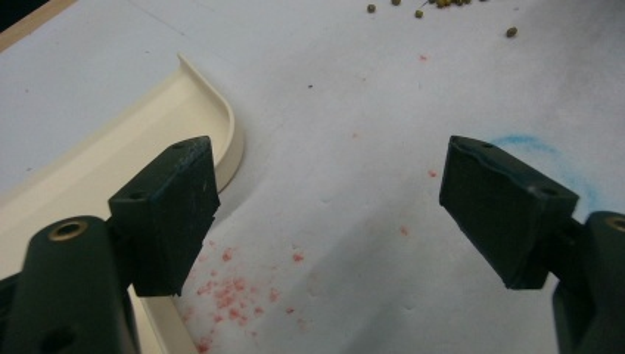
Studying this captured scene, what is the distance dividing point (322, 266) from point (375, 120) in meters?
0.077

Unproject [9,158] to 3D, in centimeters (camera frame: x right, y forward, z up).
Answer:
(-20.1, 21.1, 1.2)

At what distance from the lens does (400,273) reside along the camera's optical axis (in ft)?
0.408

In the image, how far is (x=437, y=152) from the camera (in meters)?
0.146

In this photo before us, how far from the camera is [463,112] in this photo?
6.00 inches

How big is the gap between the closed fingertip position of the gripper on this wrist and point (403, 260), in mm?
52

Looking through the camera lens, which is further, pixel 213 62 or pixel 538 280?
pixel 213 62

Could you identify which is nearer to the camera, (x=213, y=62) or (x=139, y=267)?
(x=139, y=267)

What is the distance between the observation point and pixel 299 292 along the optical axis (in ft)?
0.423

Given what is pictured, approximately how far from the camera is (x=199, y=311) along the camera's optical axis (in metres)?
0.134

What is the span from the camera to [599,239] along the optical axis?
0.204 ft

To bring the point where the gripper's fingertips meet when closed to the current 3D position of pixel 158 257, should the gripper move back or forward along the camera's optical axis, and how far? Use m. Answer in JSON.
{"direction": "back", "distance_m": 0.033}

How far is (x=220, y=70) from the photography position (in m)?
0.207

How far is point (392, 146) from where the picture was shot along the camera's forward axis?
15.2cm

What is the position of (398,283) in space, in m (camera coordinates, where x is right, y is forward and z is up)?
(0.033, 0.123, -0.041)

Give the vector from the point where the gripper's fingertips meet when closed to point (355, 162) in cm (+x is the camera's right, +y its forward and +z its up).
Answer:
(1.6, 4.4, 0.2)

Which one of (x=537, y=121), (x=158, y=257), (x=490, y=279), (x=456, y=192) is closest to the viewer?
(x=158, y=257)

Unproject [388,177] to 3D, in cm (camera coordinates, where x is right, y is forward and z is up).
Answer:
(3.4, 14.5, 0.0)

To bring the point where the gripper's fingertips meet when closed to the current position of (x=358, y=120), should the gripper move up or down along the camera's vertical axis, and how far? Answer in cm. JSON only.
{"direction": "up", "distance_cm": 2.4}

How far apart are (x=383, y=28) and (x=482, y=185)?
141 mm

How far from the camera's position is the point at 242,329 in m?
0.127

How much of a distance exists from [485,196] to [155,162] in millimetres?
90

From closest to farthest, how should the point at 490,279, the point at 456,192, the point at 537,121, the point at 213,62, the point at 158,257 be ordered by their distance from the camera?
1. the point at 158,257
2. the point at 456,192
3. the point at 490,279
4. the point at 537,121
5. the point at 213,62

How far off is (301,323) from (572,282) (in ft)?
0.293

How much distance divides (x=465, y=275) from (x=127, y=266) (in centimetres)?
11.1

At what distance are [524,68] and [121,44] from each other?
0.901 feet

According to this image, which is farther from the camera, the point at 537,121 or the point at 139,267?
the point at 537,121
